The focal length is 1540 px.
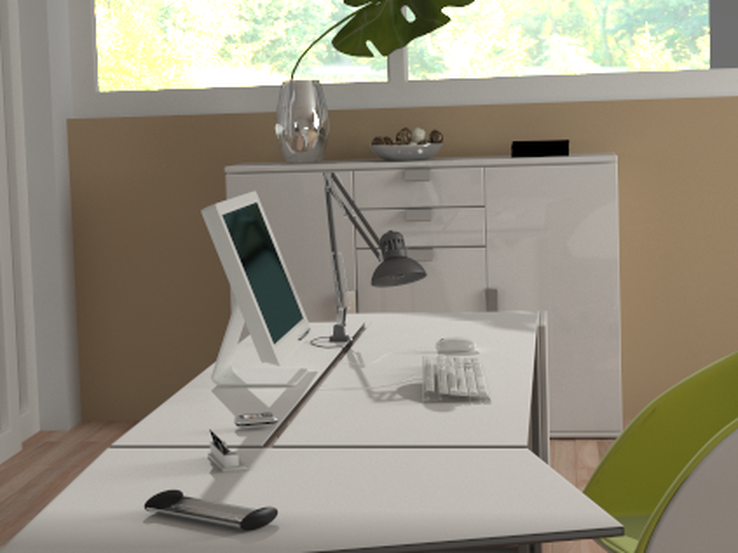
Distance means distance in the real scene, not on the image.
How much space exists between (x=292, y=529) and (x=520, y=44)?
4255 millimetres

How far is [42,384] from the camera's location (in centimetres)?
642

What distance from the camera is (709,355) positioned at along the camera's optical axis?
6.27m

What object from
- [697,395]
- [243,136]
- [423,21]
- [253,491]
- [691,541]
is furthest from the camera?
[243,136]

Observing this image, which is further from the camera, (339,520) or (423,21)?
(423,21)

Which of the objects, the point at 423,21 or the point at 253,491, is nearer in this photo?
the point at 253,491

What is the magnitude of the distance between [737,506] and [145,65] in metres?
4.12

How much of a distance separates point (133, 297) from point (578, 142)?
77.9 inches

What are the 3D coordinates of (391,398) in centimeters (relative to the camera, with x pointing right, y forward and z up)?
(5, 335, -26)

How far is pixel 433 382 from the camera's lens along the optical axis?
334cm

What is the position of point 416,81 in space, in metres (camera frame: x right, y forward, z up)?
(0.19, 6.37, 0.81)

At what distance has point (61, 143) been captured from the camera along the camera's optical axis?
21.0 ft

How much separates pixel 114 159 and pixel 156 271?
506 mm

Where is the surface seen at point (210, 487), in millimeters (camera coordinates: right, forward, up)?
(-271, 2620, -359)

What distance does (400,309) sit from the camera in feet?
19.7

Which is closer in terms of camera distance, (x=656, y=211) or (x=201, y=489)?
(x=201, y=489)

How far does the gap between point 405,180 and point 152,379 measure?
1.49 m

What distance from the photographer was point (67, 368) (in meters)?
6.43

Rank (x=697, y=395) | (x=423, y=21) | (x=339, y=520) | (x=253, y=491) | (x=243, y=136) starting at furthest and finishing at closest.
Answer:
(x=243, y=136) > (x=423, y=21) > (x=697, y=395) > (x=253, y=491) > (x=339, y=520)

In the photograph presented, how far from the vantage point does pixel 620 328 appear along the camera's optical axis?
592 centimetres

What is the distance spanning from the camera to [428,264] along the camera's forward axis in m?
5.98

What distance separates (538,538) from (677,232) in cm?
409

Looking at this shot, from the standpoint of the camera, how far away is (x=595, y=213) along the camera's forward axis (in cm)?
588
